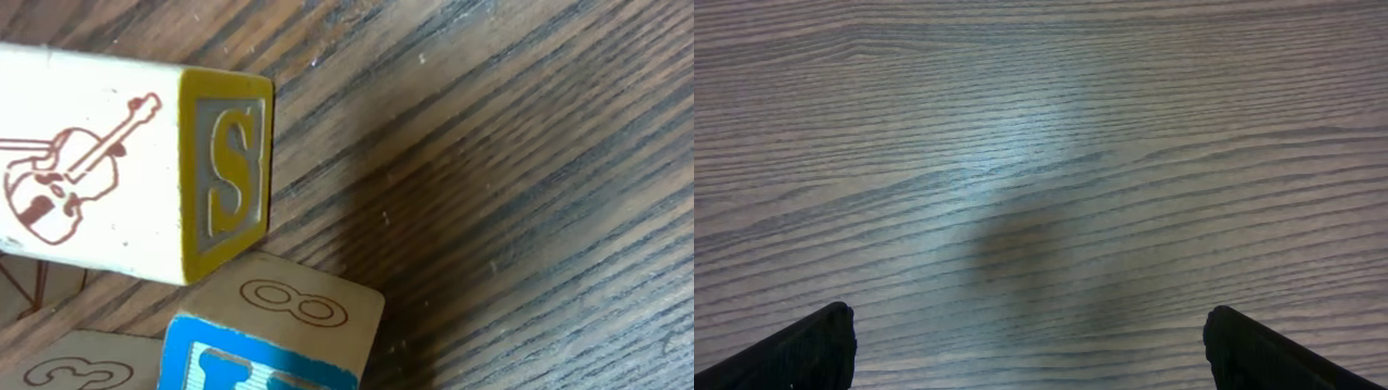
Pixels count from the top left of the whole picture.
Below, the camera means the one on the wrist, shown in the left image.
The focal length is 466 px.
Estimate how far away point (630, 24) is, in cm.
7.6
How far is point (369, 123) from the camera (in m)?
0.09
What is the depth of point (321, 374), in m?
0.07
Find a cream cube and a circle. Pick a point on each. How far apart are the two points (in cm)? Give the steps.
Cream cube: pixel (94, 150), depth ≈ 6.1 cm
Circle: pixel (274, 297), depth ≈ 8.1 cm
Offset in the image plane ≈ 2.8 cm
Depth offset = 8.1 − 6.1 = 2.0 cm
Total distance = √(offset in the image plane² + depth offset²) = √(2.8² + 2.0²) = 3.4 cm
